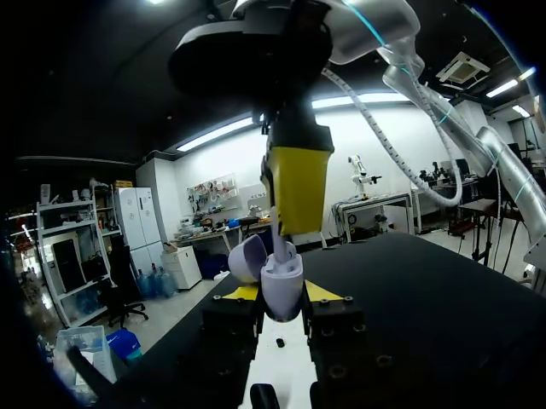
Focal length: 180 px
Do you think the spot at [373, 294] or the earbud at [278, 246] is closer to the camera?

The earbud at [278, 246]

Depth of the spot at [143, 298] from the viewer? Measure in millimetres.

2011 millimetres

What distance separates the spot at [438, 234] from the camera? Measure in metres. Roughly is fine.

2.06 metres

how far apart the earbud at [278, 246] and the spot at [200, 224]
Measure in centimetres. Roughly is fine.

358 centimetres

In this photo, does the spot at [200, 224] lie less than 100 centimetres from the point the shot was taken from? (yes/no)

No

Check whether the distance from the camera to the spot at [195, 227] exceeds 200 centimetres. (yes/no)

Yes

